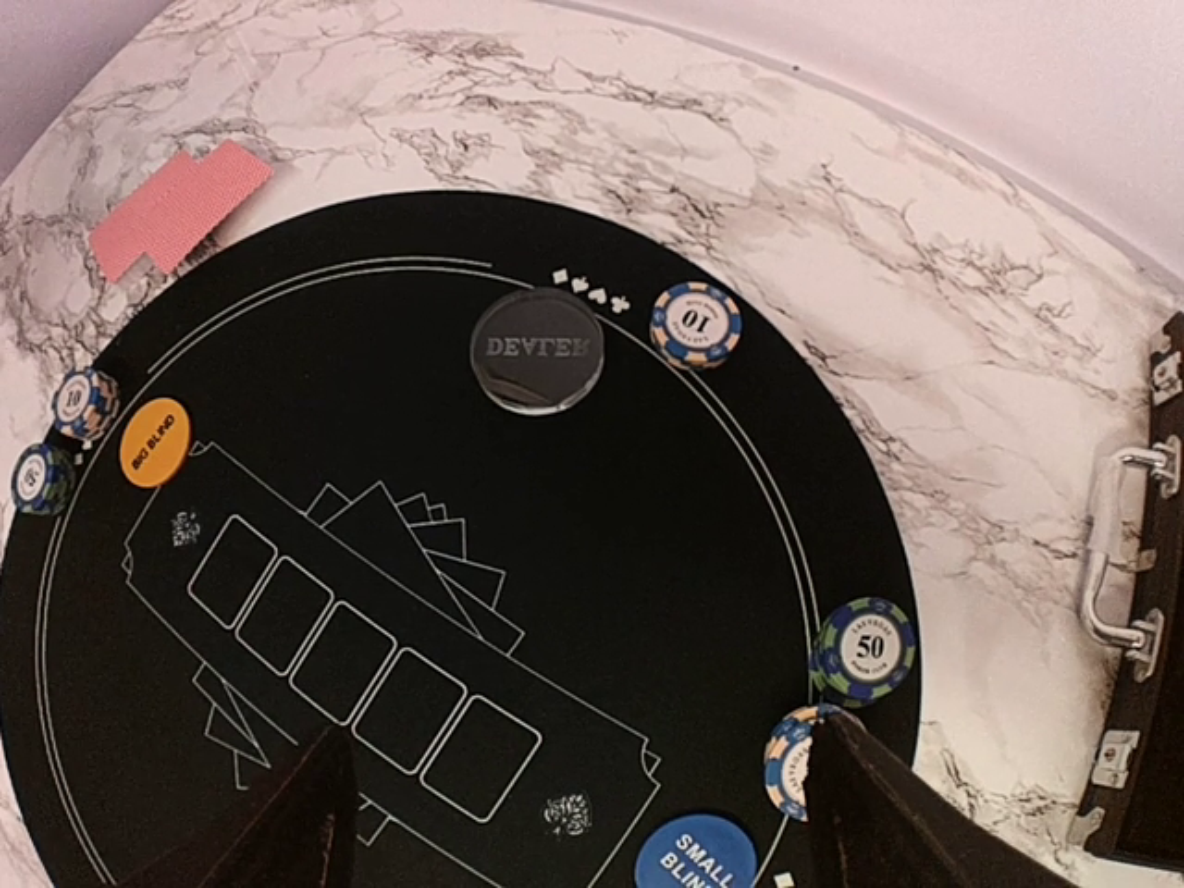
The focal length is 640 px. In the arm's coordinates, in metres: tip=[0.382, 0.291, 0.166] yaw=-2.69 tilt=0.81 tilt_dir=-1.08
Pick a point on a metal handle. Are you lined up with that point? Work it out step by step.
Metal handle: at (1094, 596)
Going straight down, the gripper lands at: (597, 706)
Offset right in the image ≈ 0.241 m
Offset up in the image ≈ 0.022 m
Image right, in the arm's axes = (cos(yaw), sin(yaw)) = (cos(-2.69), sin(-2.69)) = (-0.900, -0.436)
Image up, in the arm's axes = (-sin(yaw), cos(yaw)) = (0.436, -0.900)
Move = offset right · image right + offset up · image up = 0.241 · (-0.900, -0.436) + 0.022 · (0.436, -0.900) = (-0.207, -0.125) m
New position = tip + move = (0.382, 0.291) + (-0.207, -0.125) = (0.175, 0.166) m
Length of the move = √((-0.207)² + (-0.125)²) = 0.242 m
Lined up (within 0.02 m)? 0.242 ≥ 0.02, so no
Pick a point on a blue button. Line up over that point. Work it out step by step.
Blue button: at (696, 855)
Going straight down, the gripper lands at: (597, 706)
Offset right in the image ≈ 0.038 m
Offset up in the image ≈ -0.064 m
Image right, in the arm's axes = (cos(yaw), sin(yaw)) = (cos(-2.69), sin(-2.69)) = (-0.900, -0.436)
Image up, in the arm's axes = (-sin(yaw), cos(yaw)) = (0.436, -0.900)
Move = offset right · image right + offset up · image up = 0.038 · (-0.900, -0.436) + (-0.064) · (0.436, -0.900) = (-0.062, 0.041) m
New position = tip + move = (0.382, 0.291) + (-0.062, 0.041) = (0.320, 0.332) m
Length of the move = √((-0.062)² + 0.041²) = 0.074 m
Lined up before moving (within 0.02 m)? 0.074 ≥ 0.02, so no
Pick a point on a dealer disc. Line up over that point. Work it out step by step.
Dealer disc: at (537, 348)
Going straight down, the gripper lands at: (597, 706)
Offset right in the image ≈ -0.024 m
Offset up in the image ≈ 0.153 m
Image right, in the arm's axes = (cos(yaw), sin(yaw)) = (cos(-2.69), sin(-2.69)) = (-0.900, -0.436)
Image up, in the arm's axes = (-sin(yaw), cos(yaw)) = (0.436, -0.900)
Move = offset right · image right + offset up · image up = -0.024 · (-0.900, -0.436) + 0.153 · (0.436, -0.900) = (0.088, -0.127) m
New position = tip + move = (0.382, 0.291) + (0.088, -0.127) = (0.470, 0.164) m
Length of the move = √(0.088² + (-0.127)²) = 0.155 m
Lined up before moving (within 0.02 m)? 0.155 ≥ 0.02, so no
